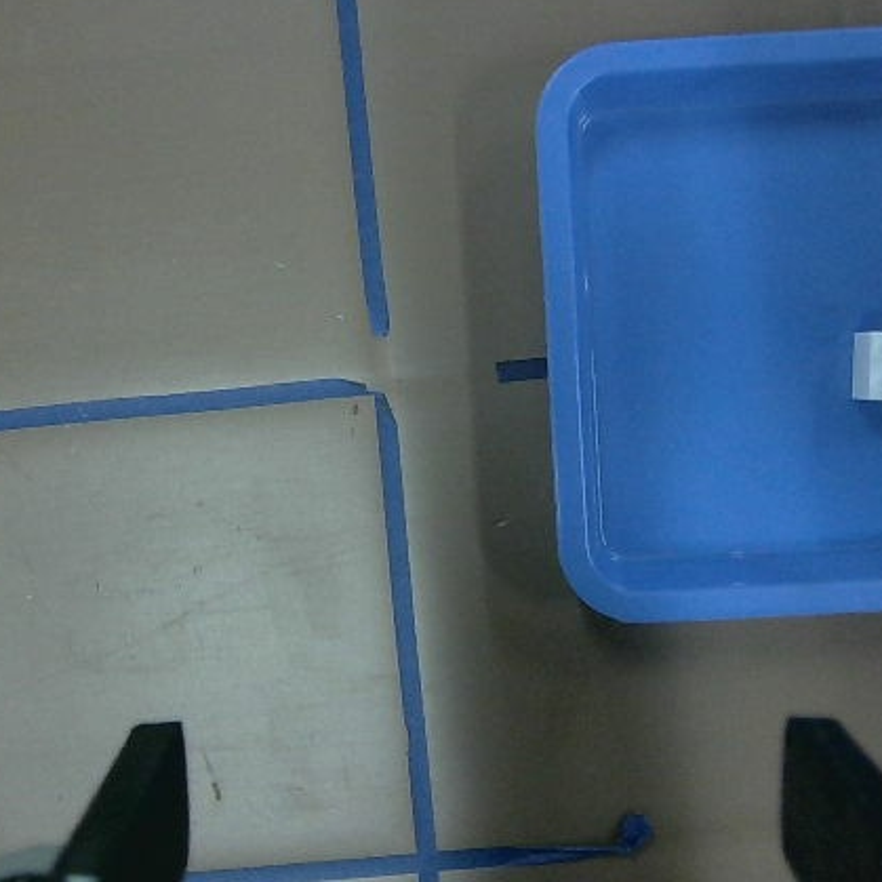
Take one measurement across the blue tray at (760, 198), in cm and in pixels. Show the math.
Real size ≈ 26.3 cm
Edge pixels: (807, 35), (835, 611)
Apparent size = √((835 - 807)² + (611 - 35)²) = 577 px
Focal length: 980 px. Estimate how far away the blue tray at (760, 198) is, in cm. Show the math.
Depth = focal length · real size / apparent size = 980 · 26.3 / 577 = 44.7 cm
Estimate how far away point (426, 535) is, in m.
0.48
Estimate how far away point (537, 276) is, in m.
0.48
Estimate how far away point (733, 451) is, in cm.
47.7
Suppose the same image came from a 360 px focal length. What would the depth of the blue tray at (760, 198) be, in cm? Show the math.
Depth = focal length · real size / apparent size = 360 · 26.3 / 577 = 16.4 cm
